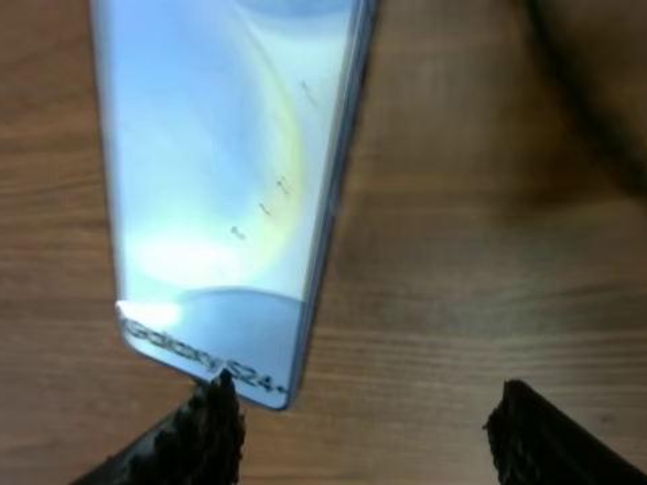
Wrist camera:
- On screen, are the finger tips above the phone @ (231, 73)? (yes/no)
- No.
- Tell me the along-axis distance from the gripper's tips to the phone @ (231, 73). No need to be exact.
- Around 4 centimetres forward.
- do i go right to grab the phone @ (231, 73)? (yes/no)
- no
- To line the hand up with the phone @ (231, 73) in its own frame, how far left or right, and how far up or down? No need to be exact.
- Go 4 centimetres left and 6 centimetres up.
